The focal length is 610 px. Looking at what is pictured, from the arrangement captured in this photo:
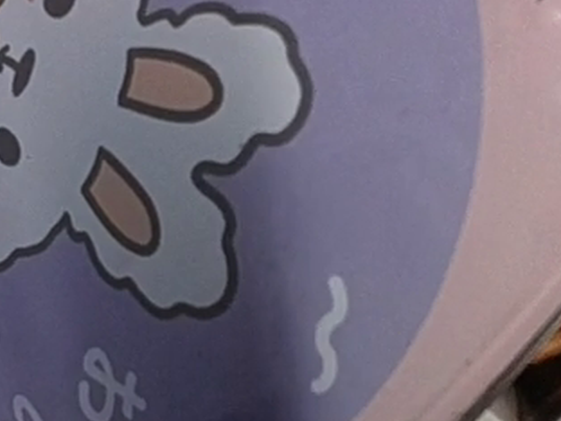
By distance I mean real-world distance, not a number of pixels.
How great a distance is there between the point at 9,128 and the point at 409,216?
8.2 cm

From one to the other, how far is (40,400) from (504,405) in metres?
0.09

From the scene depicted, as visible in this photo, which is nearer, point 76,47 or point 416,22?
point 416,22

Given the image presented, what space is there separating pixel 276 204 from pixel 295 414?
32 millimetres

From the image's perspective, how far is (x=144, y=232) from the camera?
102 millimetres

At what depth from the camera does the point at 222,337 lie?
3.76 inches

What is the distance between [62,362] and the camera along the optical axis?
11.2cm

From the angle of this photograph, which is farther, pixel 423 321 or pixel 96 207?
pixel 96 207

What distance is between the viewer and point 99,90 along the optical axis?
105mm

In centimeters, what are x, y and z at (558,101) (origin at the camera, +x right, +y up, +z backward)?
(3.6, 1.5, -7.4)

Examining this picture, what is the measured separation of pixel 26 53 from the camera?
114mm

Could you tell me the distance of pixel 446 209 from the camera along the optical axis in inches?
3.18

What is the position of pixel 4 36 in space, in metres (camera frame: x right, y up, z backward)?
(-0.057, 0.037, -0.116)

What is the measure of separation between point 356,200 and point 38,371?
2.95 inches

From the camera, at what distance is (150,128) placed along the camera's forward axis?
100 mm

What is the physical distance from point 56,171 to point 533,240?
8.4 cm

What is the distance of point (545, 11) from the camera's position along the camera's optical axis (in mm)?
75

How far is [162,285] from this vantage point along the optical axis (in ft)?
0.33

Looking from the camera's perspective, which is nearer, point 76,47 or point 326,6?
point 326,6

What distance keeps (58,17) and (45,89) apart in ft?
0.05

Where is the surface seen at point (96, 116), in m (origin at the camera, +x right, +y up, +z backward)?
(-0.033, 0.017, -0.106)
